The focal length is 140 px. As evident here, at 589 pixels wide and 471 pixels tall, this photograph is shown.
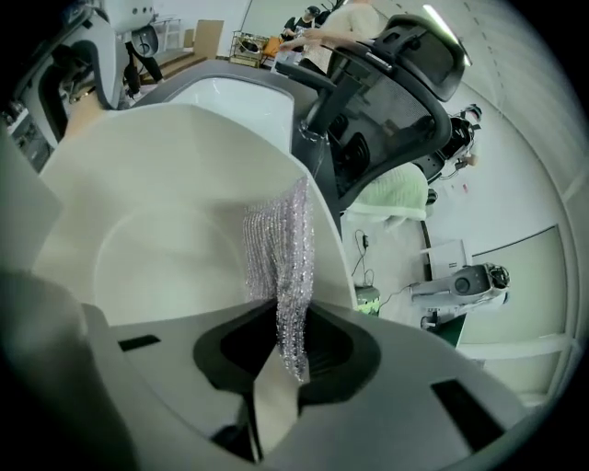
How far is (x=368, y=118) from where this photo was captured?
0.36 m

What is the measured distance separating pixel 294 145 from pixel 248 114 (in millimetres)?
149

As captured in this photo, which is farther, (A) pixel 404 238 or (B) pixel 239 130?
(A) pixel 404 238

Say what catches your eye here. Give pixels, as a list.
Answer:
- black office chair [396, 74]
- silvery mesh scrubber [281, 258]

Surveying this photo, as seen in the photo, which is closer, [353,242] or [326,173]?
[326,173]

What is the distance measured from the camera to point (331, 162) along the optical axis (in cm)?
28.0

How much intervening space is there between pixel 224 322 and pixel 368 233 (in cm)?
162.7

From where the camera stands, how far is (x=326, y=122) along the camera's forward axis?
9.91 inches

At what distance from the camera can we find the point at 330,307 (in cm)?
8.7

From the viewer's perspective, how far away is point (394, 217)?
0.64 metres

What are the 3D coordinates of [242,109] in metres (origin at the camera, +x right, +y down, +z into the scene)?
(-0.125, -0.298, 0.264)

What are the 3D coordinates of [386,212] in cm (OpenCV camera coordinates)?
(45.0, -9.1, 60.0)

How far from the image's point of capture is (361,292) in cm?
91.3

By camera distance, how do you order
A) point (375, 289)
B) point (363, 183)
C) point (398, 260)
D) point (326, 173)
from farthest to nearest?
point (398, 260) → point (375, 289) → point (363, 183) → point (326, 173)

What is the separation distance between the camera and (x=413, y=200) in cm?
50.4

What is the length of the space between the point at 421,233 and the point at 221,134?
3266 mm

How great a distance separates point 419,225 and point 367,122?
2.91 m

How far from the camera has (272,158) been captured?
0.11 meters
